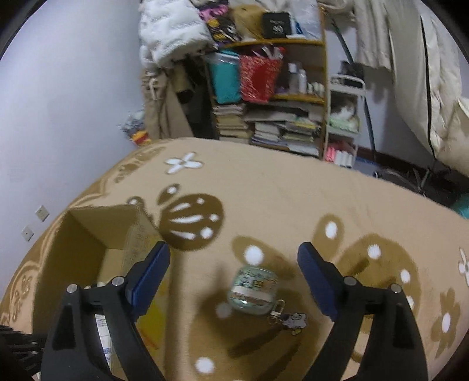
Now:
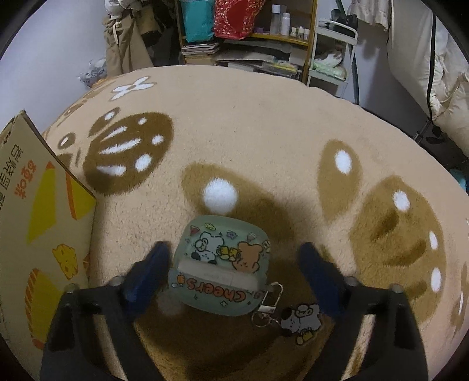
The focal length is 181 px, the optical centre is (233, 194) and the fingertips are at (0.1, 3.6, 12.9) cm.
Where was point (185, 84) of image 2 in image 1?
[227, 168]
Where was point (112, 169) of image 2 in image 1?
[184, 234]
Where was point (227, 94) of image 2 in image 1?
[258, 181]
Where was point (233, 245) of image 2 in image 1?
[260, 280]
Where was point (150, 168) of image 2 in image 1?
[211, 236]
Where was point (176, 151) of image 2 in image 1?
[227, 227]
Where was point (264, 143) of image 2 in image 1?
[280, 222]
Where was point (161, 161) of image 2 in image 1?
[218, 232]
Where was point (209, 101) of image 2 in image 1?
[246, 188]
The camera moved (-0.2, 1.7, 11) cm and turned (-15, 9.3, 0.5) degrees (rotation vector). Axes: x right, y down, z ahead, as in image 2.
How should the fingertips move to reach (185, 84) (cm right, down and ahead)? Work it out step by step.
Same point in image 1: (227, 168)
Lens distortion: too large to triangulate
Depth ≈ 22.8 cm
Right of the camera ≈ -7.2 cm
Down from the camera ≈ -16.5 cm
Offset = (right, down, depth) - fingertips = (-7.2, -16.5, 22.8) - (0.1, 3.6, 12.9) = (-7.3, -20.1, 9.9) cm
Between the fingers? no
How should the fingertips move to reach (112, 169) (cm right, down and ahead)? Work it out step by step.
Same point in image 1: (184, 234)
Lens distortion: too large to triangulate
Depth ≈ 14.0 cm
Right of the camera ≈ -11.2 cm
Down from the camera ≈ -2.3 cm
Offset = (right, down, depth) - fingertips = (-11.2, -2.3, 14.0) - (0.1, 3.6, 12.9) = (-11.3, -5.9, 1.1) cm
Between the fingers? no
